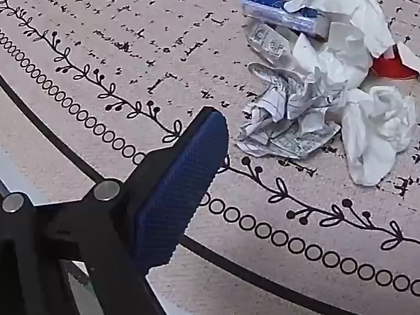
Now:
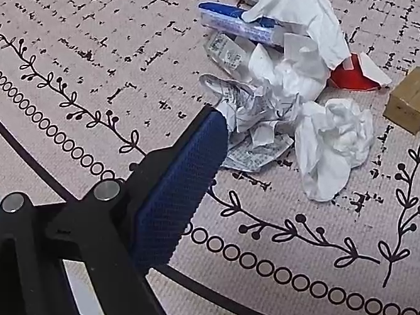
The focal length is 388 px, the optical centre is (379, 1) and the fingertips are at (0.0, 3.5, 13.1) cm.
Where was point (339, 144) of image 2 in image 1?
[385, 130]
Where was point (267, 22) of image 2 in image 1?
[309, 13]
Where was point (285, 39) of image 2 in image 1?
[331, 28]
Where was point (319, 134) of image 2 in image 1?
[369, 120]
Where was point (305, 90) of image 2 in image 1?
[349, 78]
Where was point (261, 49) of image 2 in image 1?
[304, 39]
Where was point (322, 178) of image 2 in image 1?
[369, 163]
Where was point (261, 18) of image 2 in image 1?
[303, 8]
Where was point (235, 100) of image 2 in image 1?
[284, 88]
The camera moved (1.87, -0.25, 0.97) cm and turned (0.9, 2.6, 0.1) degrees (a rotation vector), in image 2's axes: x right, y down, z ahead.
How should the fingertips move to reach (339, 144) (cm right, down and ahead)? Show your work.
Same point in image 1: (385, 130)
Lens distortion: too large to triangulate
Depth by eye ≈ 24.1 cm
Right of the camera ≈ -2.6 cm
Down from the camera ≈ 9.4 cm
Offset = (right, down, depth) − fingertips = (-2.6, 9.4, 24.1) − (0.0, 3.5, 13.1) = (-2.6, 5.9, 11.0) cm
Between the fingers? no
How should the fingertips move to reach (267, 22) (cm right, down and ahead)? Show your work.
Same point in image 1: (309, 13)
Lens distortion: too large to triangulate
Depth by eye ≈ 29.7 cm
Right of the camera ≈ -8.8 cm
Down from the camera ≈ 1.7 cm
Offset = (right, down, depth) − fingertips = (-8.8, 1.7, 29.7) − (0.0, 3.5, 13.1) = (-8.8, -1.8, 16.6) cm
Between the fingers? no
